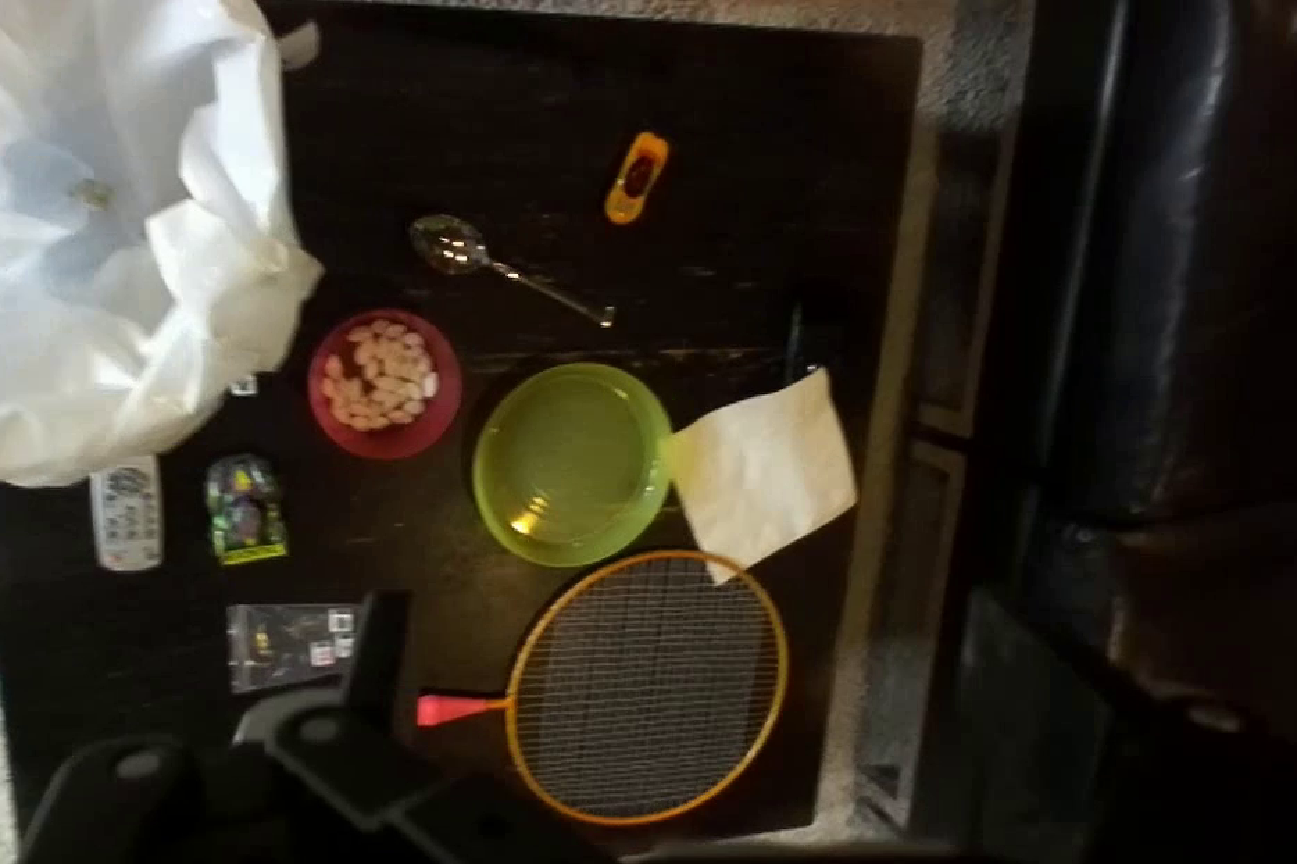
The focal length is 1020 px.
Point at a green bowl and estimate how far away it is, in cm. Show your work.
Position in the image: (565, 467)
Endpoints: (571, 364), (571, 566)
Size in pixels = 566 - 364 = 202 px
True size ~ 18.9 cm
Depth = focal length * true size / size in pixels = 1020 * 18.9 / 202 = 95.4 cm
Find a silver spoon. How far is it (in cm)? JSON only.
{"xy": [447, 241], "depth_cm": 82.4}
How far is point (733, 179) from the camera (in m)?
0.877
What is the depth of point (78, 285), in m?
0.699
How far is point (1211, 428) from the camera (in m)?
1.085
